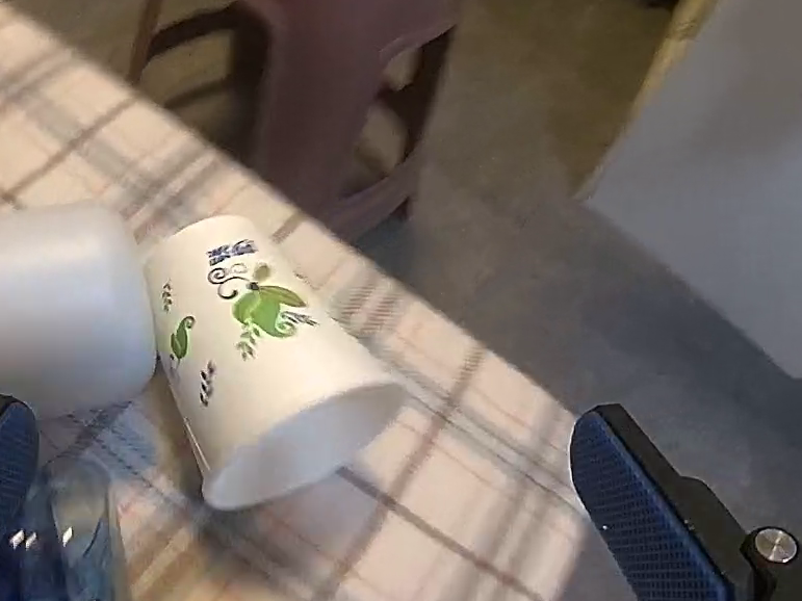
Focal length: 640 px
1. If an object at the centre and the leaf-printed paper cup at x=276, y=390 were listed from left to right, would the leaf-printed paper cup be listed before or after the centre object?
Before
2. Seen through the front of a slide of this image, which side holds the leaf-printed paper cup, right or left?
Left
